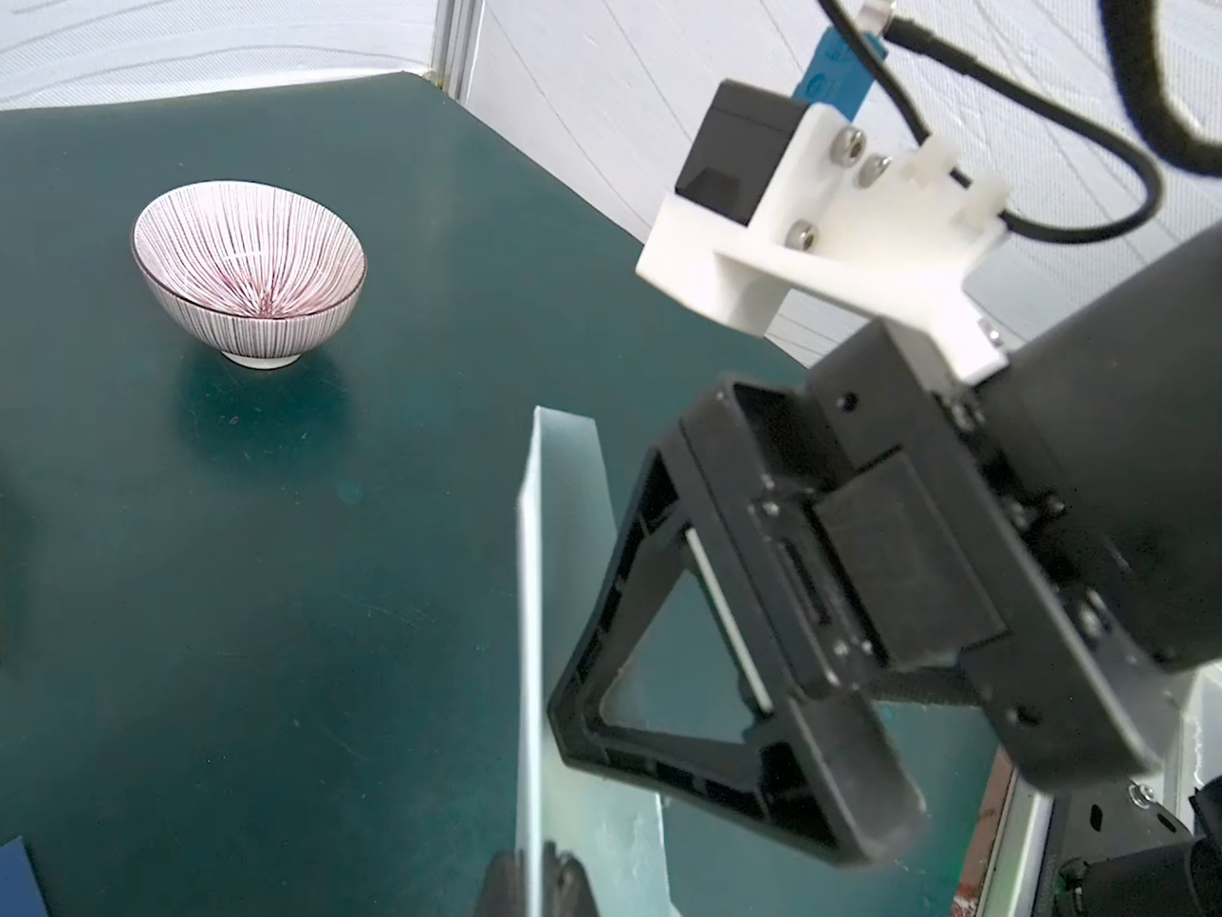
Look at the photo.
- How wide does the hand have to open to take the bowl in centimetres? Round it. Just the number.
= 11
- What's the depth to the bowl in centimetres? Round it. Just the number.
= 37
